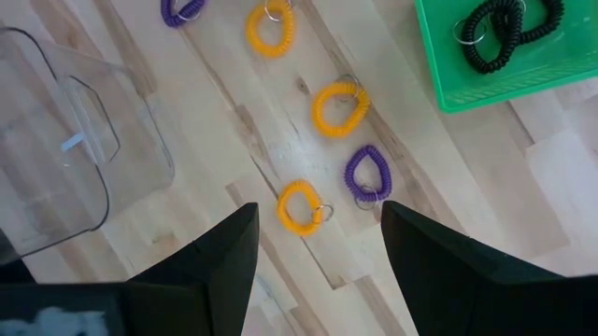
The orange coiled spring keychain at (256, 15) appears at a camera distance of 0.292 meters.
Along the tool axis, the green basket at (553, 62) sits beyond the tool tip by 0.168 meters.
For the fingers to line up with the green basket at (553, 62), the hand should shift 0.201 meters right.
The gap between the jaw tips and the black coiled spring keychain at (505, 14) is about 0.247 meters.
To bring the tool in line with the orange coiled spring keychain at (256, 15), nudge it left.
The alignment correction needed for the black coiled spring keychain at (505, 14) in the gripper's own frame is 0.155 meters right and 0.085 meters up.
